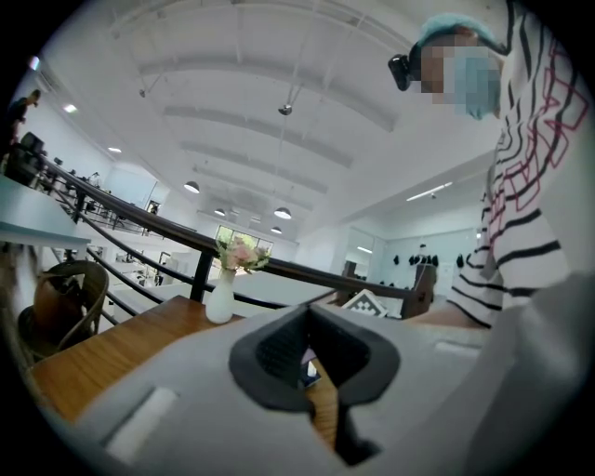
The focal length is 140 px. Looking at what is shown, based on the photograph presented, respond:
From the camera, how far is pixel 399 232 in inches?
165.06

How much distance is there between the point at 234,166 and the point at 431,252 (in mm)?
6915

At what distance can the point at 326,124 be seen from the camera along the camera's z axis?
2742mm

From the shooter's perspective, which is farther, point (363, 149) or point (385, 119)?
point (363, 149)

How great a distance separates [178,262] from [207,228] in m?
1.939

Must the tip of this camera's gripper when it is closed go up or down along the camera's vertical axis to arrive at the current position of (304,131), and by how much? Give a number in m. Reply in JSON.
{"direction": "up", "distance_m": 2.747}

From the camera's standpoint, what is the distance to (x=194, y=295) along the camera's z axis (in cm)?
68.7

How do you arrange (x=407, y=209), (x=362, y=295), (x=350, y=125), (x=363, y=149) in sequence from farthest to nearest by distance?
1. (x=407, y=209)
2. (x=363, y=149)
3. (x=350, y=125)
4. (x=362, y=295)

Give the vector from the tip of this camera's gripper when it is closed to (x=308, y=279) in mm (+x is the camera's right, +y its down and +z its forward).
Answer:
(23, 185, 659)

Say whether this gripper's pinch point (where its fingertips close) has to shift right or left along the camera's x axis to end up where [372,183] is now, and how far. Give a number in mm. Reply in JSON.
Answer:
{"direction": "right", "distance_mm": 1452}

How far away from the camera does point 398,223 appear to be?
4.297 meters

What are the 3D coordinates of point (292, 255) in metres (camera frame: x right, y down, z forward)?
(-0.440, 0.785, 5.993)

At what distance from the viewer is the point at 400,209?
422.3 cm

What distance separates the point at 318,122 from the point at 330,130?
0.360 m

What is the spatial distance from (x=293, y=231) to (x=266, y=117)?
4382 mm

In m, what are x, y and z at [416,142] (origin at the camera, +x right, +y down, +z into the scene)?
(1.833, -1.530, 1.641)

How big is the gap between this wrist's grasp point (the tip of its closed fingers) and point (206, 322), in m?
0.681

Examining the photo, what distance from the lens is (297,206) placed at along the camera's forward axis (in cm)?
587.7

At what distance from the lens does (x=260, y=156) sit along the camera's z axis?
13.598 ft

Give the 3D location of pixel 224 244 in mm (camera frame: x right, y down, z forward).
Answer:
(-337, 34, 559)

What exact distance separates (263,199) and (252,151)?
2.181 m

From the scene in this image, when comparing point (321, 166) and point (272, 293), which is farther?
point (321, 166)

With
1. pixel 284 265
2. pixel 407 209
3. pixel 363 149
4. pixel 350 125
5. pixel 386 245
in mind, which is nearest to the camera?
pixel 284 265

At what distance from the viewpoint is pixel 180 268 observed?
168.31 inches

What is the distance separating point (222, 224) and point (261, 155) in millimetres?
3666

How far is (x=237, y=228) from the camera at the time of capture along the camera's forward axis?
6.144m

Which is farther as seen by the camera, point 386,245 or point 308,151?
point 386,245
